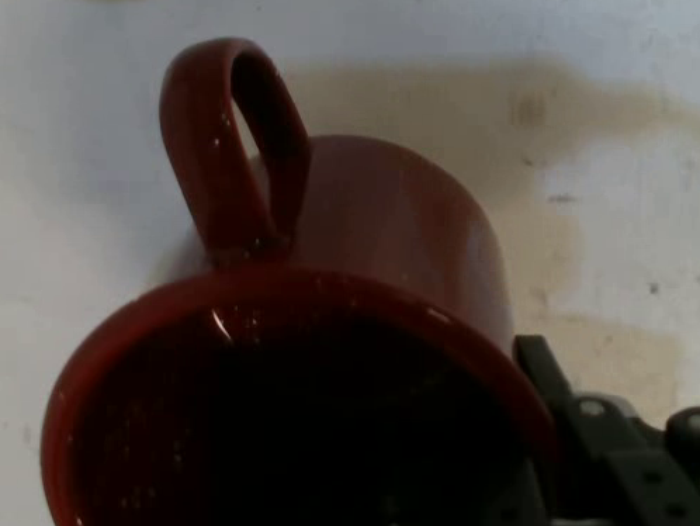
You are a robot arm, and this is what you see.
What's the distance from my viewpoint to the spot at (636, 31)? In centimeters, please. approximately 21.9 centimeters
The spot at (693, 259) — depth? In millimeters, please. approximately 233 millimeters
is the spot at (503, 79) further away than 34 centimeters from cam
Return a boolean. false
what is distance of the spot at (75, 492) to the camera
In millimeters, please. approximately 143 millimeters
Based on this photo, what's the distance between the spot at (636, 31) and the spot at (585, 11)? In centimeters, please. approximately 1.4 centimeters
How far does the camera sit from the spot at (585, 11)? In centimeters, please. approximately 21.9 centimeters
